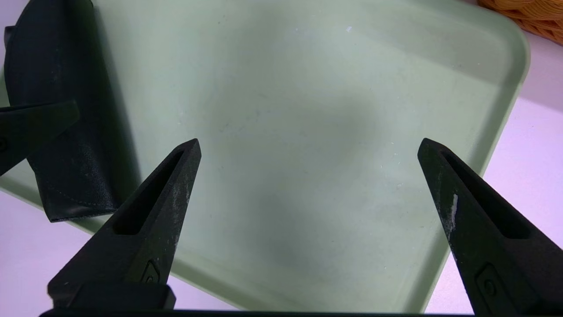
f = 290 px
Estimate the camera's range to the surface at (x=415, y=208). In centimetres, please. The surface at (x=415, y=208) sits about 21.0 centimetres away.
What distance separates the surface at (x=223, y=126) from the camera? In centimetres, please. Roughly 22.7 centimetres from the viewpoint.
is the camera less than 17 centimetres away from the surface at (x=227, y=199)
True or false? False
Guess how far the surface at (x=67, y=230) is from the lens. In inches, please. Depth: 9.5 inches.
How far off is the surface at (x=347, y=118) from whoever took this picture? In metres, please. 0.218 metres, roughly.
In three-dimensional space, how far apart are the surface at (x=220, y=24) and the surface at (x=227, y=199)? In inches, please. It's about 5.6 inches.
